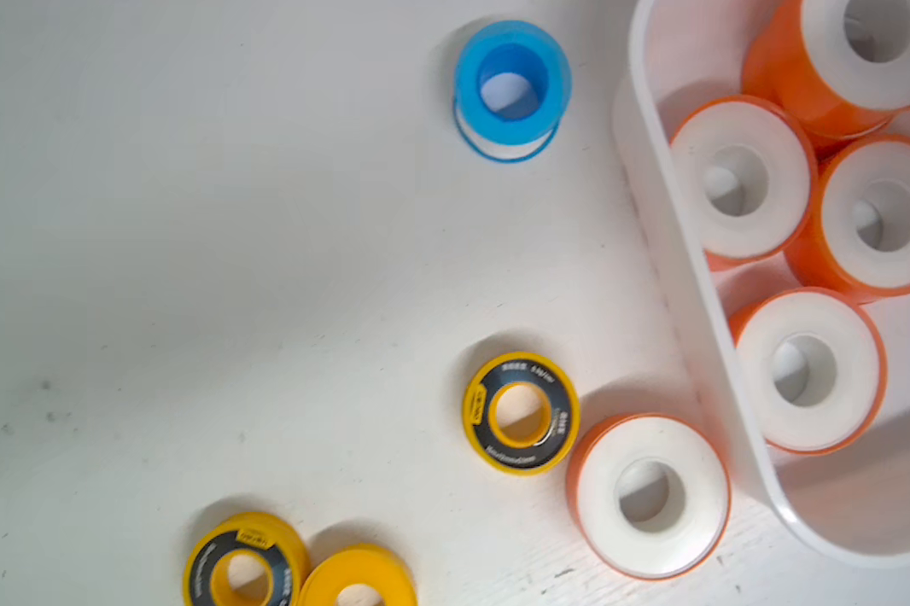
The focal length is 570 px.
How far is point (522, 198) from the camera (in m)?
0.285
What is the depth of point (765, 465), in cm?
22.1
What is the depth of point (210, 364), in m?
0.282
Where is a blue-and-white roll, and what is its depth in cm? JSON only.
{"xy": [511, 53], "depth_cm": 26.9}
